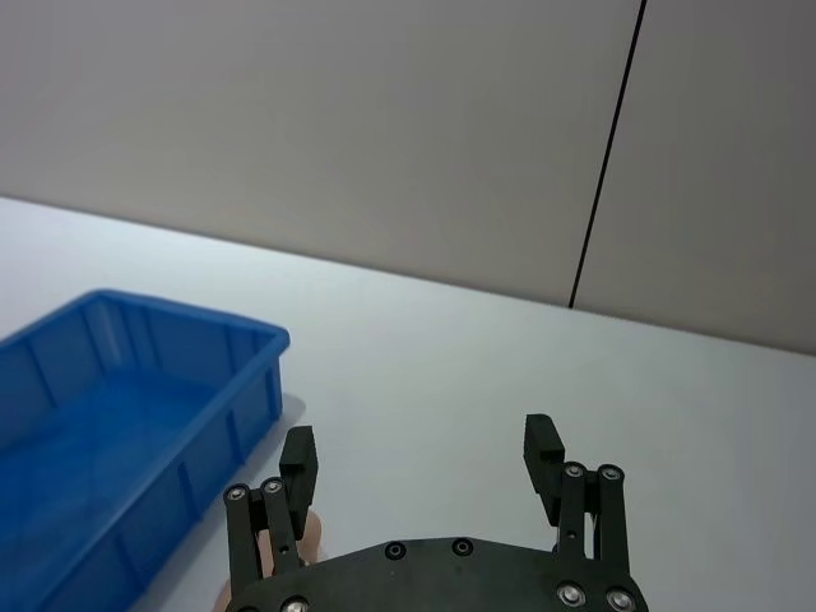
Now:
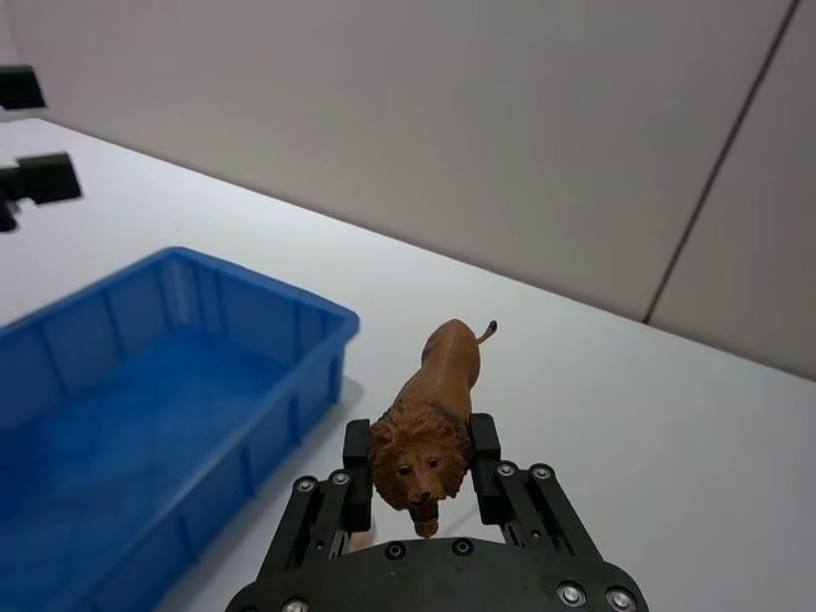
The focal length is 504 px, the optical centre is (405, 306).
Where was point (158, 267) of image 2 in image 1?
[83, 311]
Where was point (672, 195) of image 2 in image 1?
[571, 186]
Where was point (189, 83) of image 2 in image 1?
[103, 134]
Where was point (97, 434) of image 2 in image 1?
[31, 484]
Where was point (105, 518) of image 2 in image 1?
[44, 565]
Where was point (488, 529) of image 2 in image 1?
[435, 514]
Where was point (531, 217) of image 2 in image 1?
[450, 223]
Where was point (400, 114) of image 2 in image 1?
[314, 141]
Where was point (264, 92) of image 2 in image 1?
[180, 135]
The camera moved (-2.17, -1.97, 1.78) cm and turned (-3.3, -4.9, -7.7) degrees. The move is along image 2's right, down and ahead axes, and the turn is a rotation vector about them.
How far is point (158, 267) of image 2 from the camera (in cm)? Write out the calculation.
Match in image 1: (83, 311)
Lens distortion: small
Without the rotation = (83, 311) rotated by (3.3, 4.9, 7.7) degrees = (144, 244)
Disparity in y = 244 - 267 = -23 px
Pixels from centre = 244 - 306 = -62 px
Depth = (focal length * move down - pixels from centre * move ahead) / disparity = (504 * (-1.97) - (-62) * 1.78) / (-23) = (-992.88 - (-110.36)) / (-23) = -882.52 / (-23) = 38.4 cm
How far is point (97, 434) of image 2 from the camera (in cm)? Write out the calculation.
Match in image 1: (31, 484)
Lens distortion: small
Without the rotation = (31, 484) rotated by (3.3, 4.9, 7.7) degrees = (82, 398)
Disparity in y = 398 - 434 = -36 px
Pixels from centre = 398 - 306 = 92 px
Depth = (focal length * move down - pixels from centre * move ahead) / disparity = (504 * (-1.97) - 92 * 1.78) / (-36) = (-992.88 - 163.76) / (-36) = -1156.64 / (-36) = 32.1 cm
